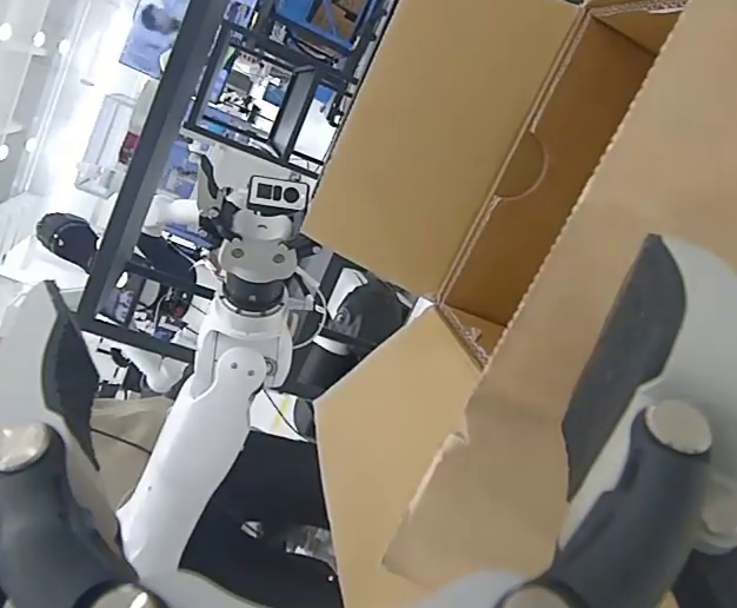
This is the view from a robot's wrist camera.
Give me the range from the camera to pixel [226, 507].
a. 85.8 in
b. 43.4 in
b. 43.4 in
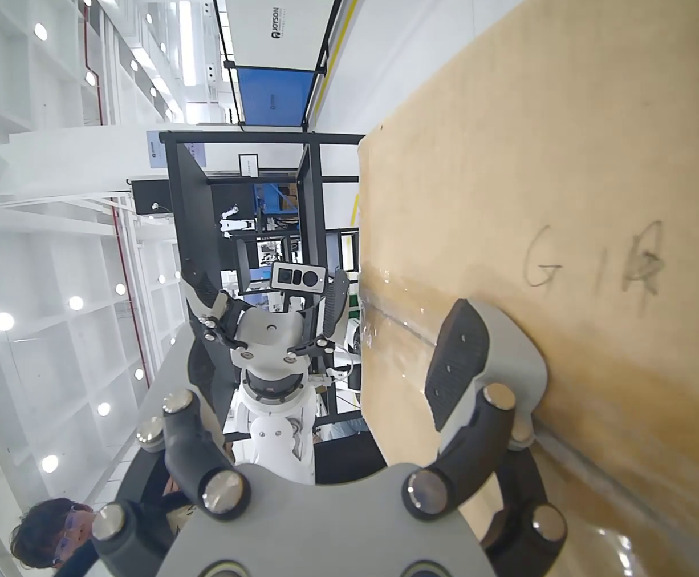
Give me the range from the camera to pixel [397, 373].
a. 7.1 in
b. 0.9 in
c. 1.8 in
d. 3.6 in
a. 7.1 in
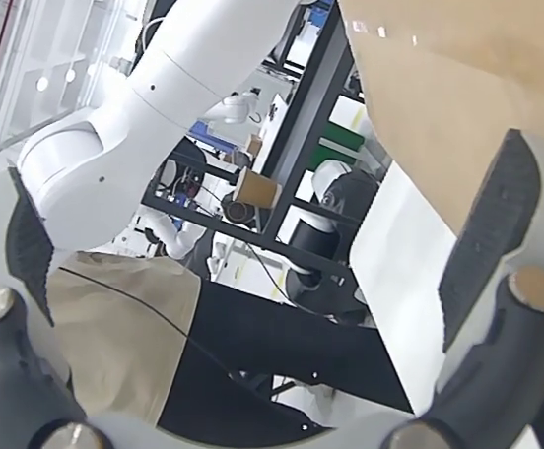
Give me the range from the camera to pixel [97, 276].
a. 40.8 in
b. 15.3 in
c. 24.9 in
a. 40.8 in
